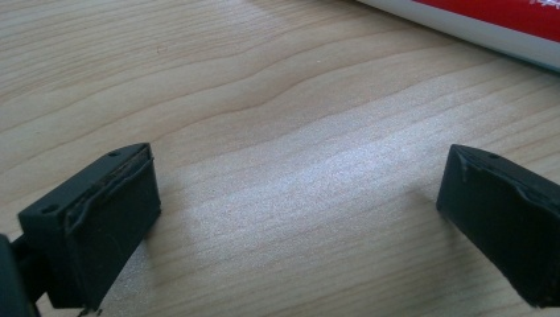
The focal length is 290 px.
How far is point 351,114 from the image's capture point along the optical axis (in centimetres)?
11.3

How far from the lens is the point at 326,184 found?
0.102 meters

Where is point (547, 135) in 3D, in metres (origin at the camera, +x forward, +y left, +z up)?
(0.111, -0.104, 0.009)

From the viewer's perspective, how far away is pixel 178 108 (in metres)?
0.112

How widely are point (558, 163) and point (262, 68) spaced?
4.69 inches

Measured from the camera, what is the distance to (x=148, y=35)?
0.412 ft

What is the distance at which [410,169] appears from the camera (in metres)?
0.105

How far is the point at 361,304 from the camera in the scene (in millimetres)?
88

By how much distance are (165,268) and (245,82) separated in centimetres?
7.4

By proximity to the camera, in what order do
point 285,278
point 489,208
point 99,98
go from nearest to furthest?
point 489,208 < point 285,278 < point 99,98

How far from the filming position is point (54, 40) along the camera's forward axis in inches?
4.85

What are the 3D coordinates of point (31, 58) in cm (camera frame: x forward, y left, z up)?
(11.9, 10.4, 4.2)

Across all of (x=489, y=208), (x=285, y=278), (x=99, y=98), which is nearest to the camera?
(x=489, y=208)

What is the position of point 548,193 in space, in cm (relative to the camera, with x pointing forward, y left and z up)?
(5.1, -4.8, -0.6)

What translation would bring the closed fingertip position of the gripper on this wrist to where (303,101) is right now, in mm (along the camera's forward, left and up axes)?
(3, 1, 25)

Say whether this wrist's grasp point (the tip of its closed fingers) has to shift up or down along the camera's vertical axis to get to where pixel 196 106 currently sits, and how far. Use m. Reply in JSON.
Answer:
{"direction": "up", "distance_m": 0.023}

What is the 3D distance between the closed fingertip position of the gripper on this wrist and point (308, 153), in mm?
7

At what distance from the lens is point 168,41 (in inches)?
4.90

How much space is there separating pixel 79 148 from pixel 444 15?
6.03 inches

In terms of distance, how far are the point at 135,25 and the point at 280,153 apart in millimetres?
90

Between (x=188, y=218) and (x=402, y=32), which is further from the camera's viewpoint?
(x=402, y=32)

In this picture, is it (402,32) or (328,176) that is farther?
(402,32)

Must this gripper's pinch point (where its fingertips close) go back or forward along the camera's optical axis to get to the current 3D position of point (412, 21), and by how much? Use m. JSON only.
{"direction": "forward", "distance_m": 0.021}

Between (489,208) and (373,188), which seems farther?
(373,188)

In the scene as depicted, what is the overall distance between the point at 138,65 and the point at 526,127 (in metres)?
0.159

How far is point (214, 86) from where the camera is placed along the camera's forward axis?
4.56 inches

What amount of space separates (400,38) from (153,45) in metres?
0.109
